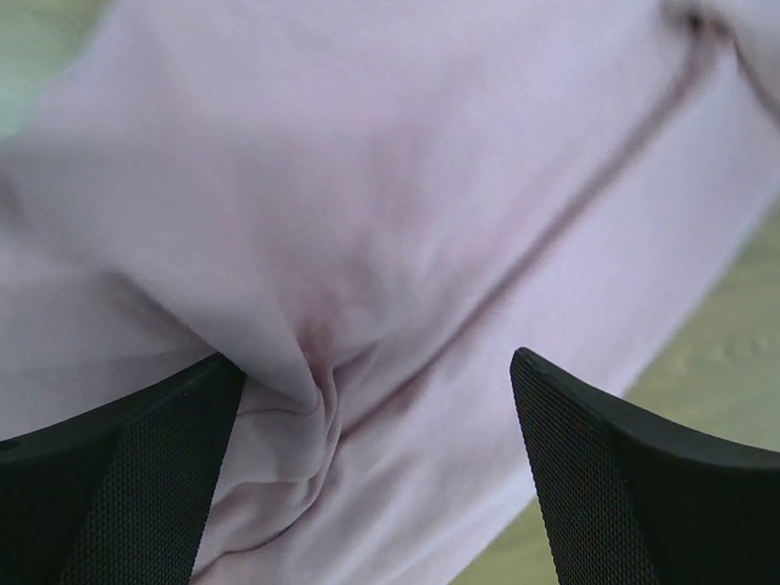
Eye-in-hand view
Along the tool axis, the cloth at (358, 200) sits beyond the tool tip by 1.8 in.
